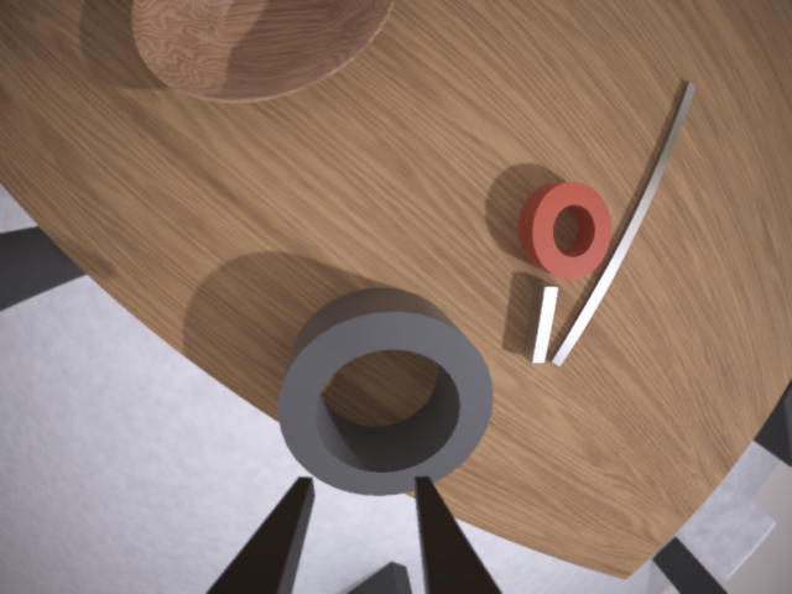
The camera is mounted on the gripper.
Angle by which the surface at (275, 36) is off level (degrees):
0 deg
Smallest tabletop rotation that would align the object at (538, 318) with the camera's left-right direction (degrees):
86 deg
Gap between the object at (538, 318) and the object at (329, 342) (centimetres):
4.0 centimeters
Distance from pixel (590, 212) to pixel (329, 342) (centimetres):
17.0 centimeters
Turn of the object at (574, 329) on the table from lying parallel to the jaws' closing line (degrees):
59 deg
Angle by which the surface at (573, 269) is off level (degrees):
0 deg
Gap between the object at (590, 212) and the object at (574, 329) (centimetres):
1.9 centimeters
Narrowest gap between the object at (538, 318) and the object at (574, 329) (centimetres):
1.3 centimeters
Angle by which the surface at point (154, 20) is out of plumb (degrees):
29 deg
